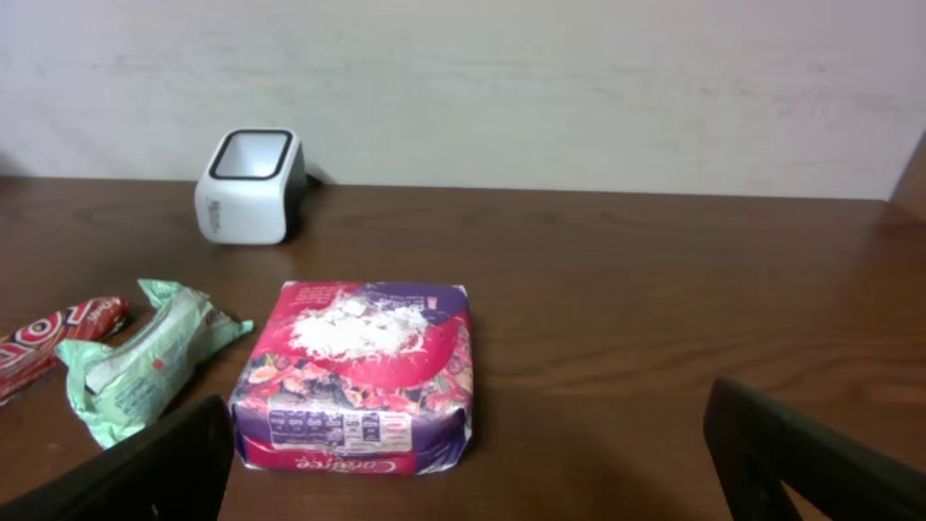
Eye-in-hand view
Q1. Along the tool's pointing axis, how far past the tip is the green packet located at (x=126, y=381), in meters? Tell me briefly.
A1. Something like 0.14m.

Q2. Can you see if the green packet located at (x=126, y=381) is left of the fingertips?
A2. yes

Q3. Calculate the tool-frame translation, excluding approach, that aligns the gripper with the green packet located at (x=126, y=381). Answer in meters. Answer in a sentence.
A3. Move 0.19m to the left and 0.11m down.

